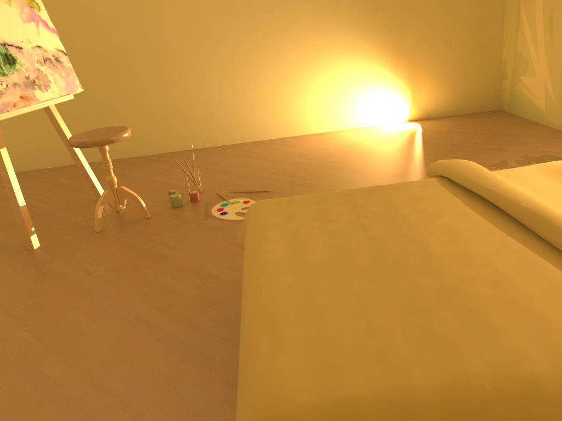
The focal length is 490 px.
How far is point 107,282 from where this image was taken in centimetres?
226

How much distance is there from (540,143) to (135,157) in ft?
11.1

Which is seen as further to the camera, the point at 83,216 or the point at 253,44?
the point at 253,44

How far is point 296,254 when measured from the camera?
4.46 ft

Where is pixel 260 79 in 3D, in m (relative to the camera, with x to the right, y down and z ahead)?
(-0.18, -1.18, 4.38)

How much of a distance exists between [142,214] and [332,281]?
2.12m

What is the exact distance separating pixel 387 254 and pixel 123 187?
2.06 metres

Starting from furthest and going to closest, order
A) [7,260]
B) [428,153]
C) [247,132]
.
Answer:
[247,132], [428,153], [7,260]

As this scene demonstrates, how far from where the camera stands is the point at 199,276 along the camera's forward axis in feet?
7.23

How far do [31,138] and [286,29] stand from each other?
2504mm

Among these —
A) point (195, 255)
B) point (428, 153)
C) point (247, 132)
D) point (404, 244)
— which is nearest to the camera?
point (404, 244)

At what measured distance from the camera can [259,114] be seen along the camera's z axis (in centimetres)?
449

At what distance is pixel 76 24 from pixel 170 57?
812 millimetres

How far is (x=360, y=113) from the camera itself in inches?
179

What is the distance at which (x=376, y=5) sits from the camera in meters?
4.21

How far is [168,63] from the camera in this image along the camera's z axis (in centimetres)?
428

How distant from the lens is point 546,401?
81cm

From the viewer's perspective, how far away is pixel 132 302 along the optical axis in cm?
206

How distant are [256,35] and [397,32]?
4.10 ft

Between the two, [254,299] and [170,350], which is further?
[170,350]

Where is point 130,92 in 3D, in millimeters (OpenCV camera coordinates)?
(-1342, -1052, 4350)

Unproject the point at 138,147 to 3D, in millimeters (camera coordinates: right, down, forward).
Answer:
(-1326, -585, 4532)
